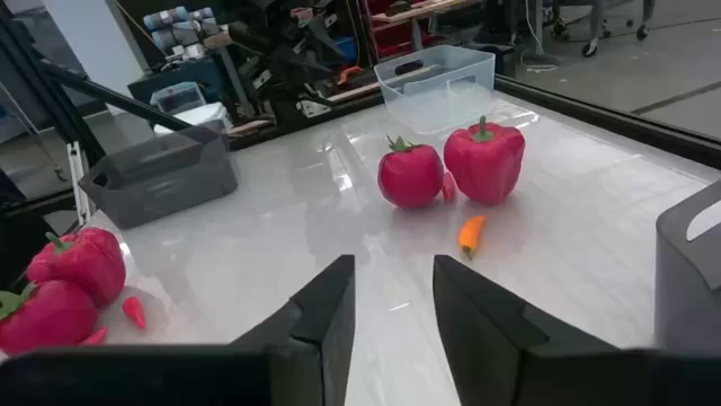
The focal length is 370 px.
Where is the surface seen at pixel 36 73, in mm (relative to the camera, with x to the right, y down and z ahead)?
(-507, -203, 564)

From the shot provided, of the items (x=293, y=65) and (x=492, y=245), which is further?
(x=293, y=65)

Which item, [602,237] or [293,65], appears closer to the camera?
[602,237]

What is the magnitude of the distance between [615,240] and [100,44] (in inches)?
151.80

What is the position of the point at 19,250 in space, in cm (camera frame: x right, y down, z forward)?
(-60.0, 8.1, 63.4)

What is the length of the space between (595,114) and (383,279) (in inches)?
14.12

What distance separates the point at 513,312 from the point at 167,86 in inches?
106.37

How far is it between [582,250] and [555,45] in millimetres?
3982

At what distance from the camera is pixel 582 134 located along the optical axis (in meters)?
0.443

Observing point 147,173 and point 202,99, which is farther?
point 202,99

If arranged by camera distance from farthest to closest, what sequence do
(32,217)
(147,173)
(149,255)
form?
1. (32,217)
2. (147,173)
3. (149,255)

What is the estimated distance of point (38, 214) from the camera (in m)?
0.661

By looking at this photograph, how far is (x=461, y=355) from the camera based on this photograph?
0.274 ft

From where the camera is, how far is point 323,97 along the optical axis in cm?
77.0

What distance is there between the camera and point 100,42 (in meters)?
3.002

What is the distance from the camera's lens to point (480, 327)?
74mm

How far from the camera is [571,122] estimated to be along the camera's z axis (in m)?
0.479

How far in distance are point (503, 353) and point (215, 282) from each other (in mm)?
353

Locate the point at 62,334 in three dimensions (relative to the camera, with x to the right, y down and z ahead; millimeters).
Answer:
(-243, 105, 293)

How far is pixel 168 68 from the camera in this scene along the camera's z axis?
2342 millimetres

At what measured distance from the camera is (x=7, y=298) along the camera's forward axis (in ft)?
0.906

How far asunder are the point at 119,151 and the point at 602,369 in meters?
0.628

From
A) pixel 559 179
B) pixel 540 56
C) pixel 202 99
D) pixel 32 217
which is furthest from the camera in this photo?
pixel 540 56
